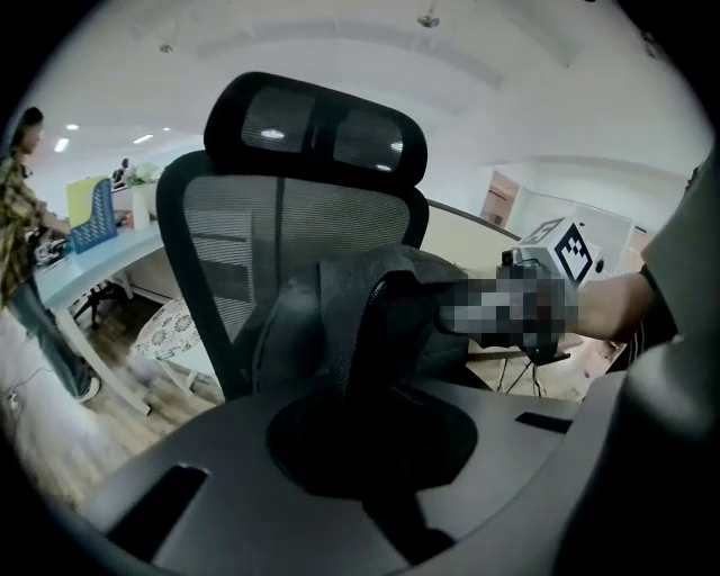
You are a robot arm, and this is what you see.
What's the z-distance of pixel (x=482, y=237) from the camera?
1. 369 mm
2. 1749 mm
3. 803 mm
3
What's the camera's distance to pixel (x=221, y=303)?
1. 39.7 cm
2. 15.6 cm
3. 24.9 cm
3
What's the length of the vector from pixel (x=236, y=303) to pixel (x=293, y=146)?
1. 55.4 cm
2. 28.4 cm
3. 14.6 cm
2
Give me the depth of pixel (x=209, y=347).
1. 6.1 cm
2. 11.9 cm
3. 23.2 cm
3
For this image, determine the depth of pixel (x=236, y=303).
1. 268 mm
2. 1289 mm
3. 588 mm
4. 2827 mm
1
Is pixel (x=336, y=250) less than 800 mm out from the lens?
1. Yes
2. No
1
